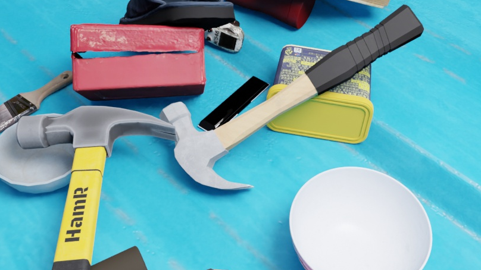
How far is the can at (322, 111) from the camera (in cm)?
73.5
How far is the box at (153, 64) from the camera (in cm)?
68.8
